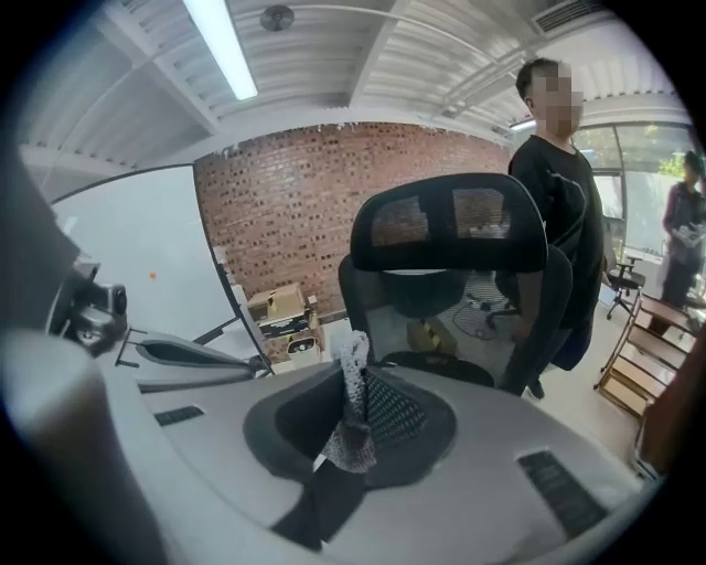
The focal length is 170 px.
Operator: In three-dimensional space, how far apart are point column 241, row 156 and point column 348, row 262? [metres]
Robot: 1.96
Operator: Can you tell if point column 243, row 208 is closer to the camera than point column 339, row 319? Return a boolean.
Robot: True
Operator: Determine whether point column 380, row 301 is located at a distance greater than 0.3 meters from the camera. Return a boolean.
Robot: True
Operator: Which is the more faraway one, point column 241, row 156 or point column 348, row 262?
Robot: point column 241, row 156
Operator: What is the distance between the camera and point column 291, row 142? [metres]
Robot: 1.40
